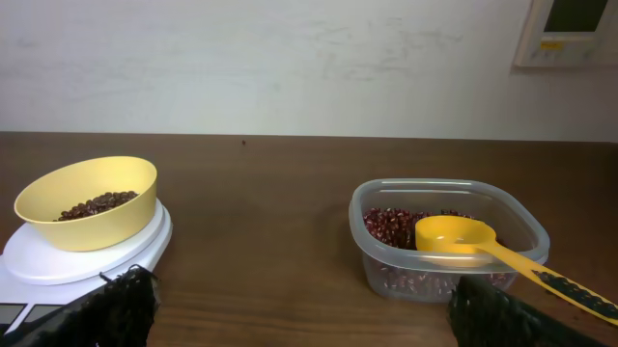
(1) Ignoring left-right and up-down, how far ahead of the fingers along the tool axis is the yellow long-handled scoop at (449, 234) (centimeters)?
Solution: 15.8 cm
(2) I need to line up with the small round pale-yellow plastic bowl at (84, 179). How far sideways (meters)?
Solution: 0.248 m to the left
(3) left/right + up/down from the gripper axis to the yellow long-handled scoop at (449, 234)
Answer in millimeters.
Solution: 126 mm to the right, 93 mm down
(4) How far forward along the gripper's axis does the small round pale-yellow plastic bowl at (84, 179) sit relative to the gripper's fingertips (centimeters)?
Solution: 23.8 cm
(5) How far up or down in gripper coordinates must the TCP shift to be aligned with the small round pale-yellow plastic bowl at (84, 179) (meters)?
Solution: 0.079 m down
